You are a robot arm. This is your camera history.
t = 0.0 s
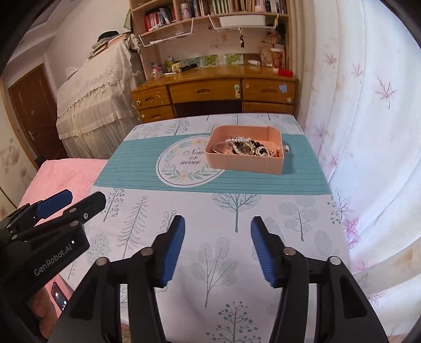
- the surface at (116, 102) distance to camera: 40 inches
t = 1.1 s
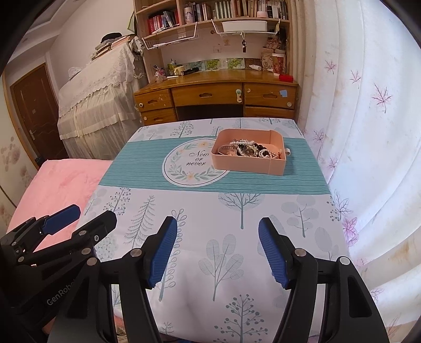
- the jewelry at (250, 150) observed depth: 16 inches
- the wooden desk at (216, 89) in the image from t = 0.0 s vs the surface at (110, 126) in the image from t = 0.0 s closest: The wooden desk at (216, 89) in the image from t = 0.0 s
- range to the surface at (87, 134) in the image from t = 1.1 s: 49 inches
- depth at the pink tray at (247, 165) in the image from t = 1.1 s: 15 inches
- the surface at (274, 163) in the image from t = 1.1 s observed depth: 14 inches
